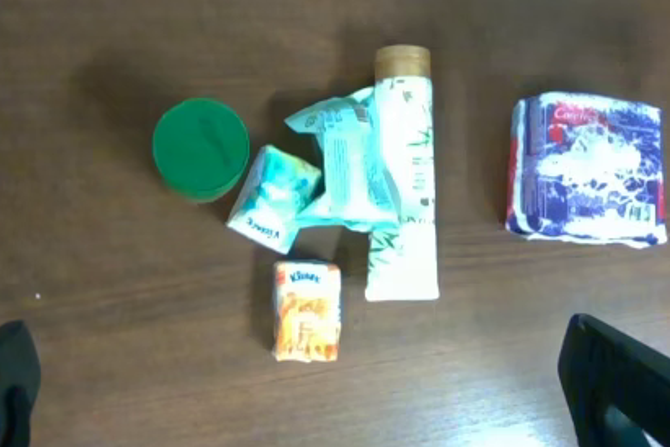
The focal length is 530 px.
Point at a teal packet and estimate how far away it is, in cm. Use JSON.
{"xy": [281, 181], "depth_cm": 41.9}
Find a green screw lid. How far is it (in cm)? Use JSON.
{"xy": [201, 142], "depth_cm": 36.2}
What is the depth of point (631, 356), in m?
0.079
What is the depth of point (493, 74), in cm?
51.2
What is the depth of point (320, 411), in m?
0.431
